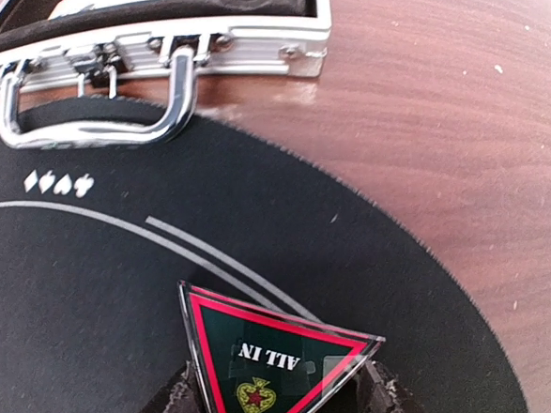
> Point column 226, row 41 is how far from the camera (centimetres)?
11.2 cm from the camera.
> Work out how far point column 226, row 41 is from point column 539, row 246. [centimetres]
roughly 16.5 cm
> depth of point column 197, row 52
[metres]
The camera is 0.111 m from point column 197, row 52.
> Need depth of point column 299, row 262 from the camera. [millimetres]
Estimated at 108 mm.
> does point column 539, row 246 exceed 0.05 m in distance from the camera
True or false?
true
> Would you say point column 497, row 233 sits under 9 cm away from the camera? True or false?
false
